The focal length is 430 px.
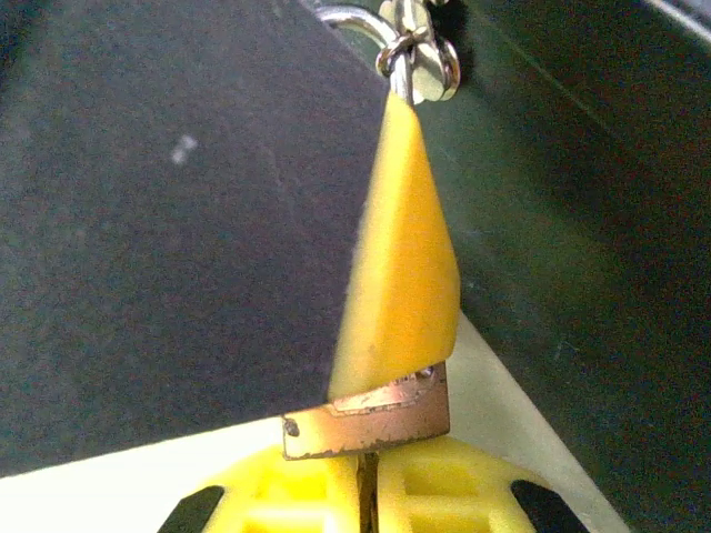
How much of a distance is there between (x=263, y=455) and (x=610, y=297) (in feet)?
0.22

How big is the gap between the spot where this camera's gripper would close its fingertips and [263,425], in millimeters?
26

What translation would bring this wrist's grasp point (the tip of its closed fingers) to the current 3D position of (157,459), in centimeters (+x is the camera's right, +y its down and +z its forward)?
(-4.8, 0.8, 0.6)

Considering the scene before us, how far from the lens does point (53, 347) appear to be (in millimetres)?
29

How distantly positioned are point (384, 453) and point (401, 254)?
0.04 metres

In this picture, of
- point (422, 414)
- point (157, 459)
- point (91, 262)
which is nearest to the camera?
point (91, 262)

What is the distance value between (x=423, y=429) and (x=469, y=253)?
0.06 metres

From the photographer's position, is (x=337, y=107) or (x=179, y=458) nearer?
(x=337, y=107)

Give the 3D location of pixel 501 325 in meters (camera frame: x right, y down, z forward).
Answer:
(0.037, 0.015, 0.112)

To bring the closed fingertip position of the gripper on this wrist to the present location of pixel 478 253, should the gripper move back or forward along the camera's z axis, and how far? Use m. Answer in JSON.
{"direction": "forward", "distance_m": 0.017}

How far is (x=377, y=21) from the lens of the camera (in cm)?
8.7

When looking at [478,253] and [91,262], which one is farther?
[478,253]

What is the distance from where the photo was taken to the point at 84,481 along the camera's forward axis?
0.318ft

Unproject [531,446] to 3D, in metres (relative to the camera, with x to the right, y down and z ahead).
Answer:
(0.042, 0.043, 0.104)

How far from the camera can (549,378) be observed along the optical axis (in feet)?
0.34

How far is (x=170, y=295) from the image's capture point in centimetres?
3.2

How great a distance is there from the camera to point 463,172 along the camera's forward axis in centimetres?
10.3

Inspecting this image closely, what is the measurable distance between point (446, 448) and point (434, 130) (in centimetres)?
7.3

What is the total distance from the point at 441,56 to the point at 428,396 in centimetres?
6.7

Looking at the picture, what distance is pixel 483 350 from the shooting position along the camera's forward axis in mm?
115

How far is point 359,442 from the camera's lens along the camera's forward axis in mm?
67

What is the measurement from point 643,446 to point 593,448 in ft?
0.04

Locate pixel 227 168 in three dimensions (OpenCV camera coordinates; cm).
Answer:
(-1.1, -0.8, 3.5)

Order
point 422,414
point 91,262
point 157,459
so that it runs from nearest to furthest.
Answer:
point 91,262
point 422,414
point 157,459

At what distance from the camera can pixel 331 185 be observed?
0.04 meters

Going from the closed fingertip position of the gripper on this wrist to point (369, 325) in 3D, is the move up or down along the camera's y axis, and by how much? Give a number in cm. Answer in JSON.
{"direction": "up", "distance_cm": 3.1}

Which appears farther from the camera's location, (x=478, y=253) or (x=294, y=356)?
(x=478, y=253)
